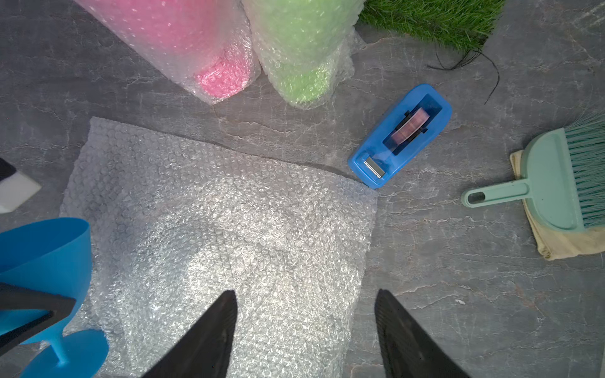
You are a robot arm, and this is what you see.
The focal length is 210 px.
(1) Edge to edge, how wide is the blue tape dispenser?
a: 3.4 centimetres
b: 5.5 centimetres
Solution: b
